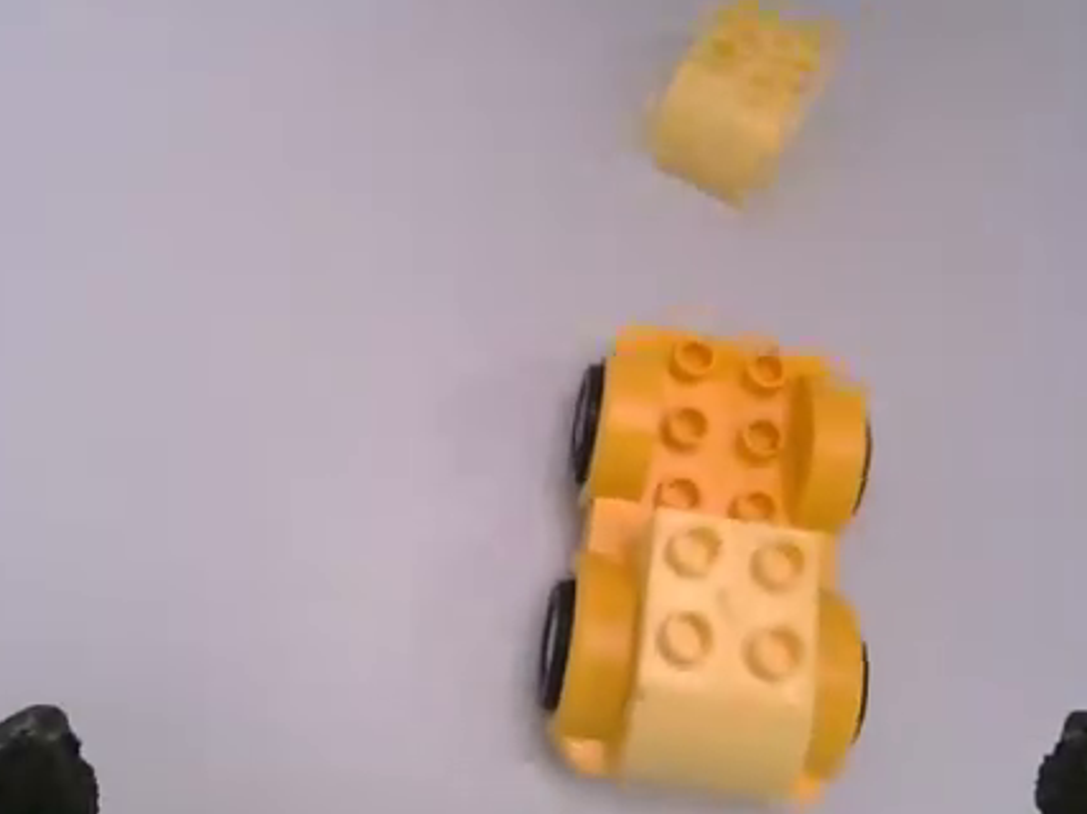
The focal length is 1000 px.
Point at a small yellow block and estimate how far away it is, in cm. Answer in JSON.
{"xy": [742, 92], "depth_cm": 25.0}
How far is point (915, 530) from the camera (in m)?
0.231
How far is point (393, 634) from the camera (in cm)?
20.9
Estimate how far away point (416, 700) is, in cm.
20.4
